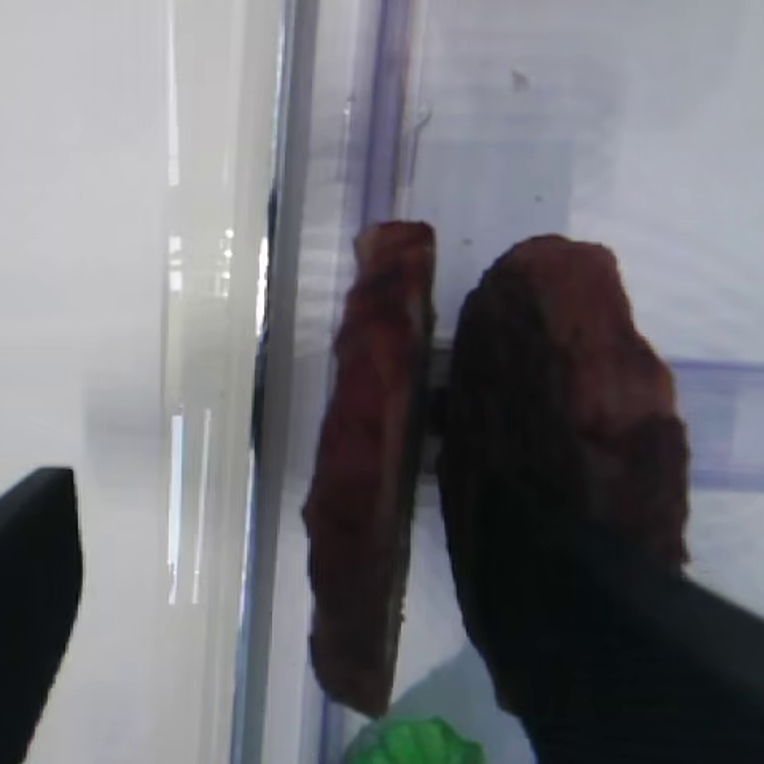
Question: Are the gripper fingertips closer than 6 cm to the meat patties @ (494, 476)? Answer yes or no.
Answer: yes

